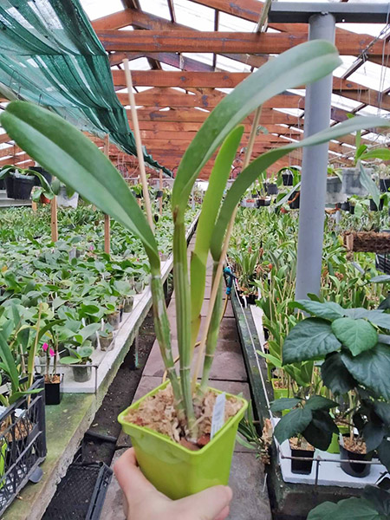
Q1. From where this photo was taken, how far away is the plant tag in pot at pixel (217, 414), in centimetres?
A1. Approx. 57.3 cm

Q2. Depth estimate for the long green leaf at pixel (208, 224), please. I need it in centimetres.
A2. Approx. 59.7 cm

Q3. How much does the long green leaf at pixel (208, 224) measure along its longest side, in centimetres?
A3. Approx. 21.6 cm

Q4. From this photo, how wide is the plant tag in pot at pixel (217, 414), in centimetres?
A4. Approx. 1.1 cm

Q5. Check whether the width of the green plastic pot at pixel (180, 459) is under 20 cm. (Y/N)
A5. Y

